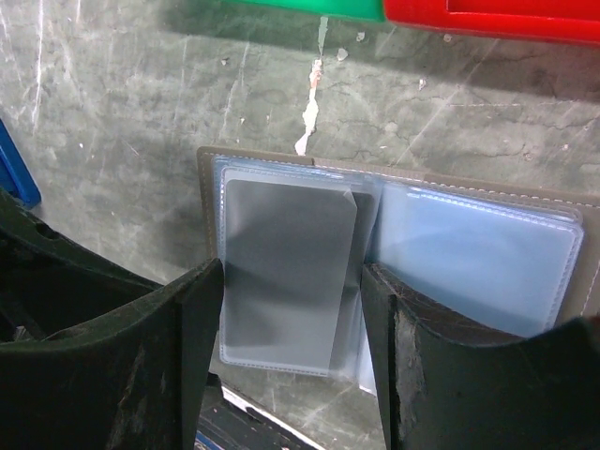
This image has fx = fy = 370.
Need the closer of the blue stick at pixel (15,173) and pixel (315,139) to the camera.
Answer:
Pixel (315,139)
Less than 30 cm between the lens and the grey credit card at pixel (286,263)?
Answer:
Yes
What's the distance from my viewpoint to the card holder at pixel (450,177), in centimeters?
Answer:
12.7 cm
